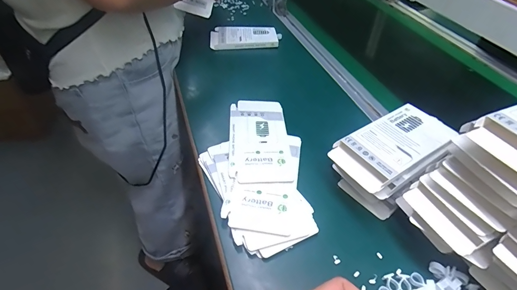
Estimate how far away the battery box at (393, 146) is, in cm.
37.6
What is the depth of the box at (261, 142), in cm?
45.3
